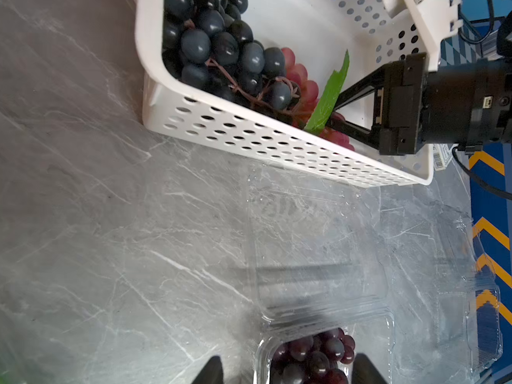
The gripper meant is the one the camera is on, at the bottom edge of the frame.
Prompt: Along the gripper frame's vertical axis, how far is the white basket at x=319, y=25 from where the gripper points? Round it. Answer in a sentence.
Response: In the gripper's frame, the white basket sits relative to its pointing line, up or down, at 15 cm up.

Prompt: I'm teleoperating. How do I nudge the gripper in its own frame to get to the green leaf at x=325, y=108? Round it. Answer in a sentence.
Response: Measured from the fingertips in the gripper frame, the green leaf at x=325, y=108 lies 3 cm right, 7 cm up and 17 cm forward.

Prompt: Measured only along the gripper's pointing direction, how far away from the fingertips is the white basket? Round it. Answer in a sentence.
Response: Along the gripper's pointing direction, the white basket lies ahead of the fingertips by 31 cm.

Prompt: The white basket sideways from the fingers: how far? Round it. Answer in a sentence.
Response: To line the gripper up with the white basket, it needs to move 4 cm right.

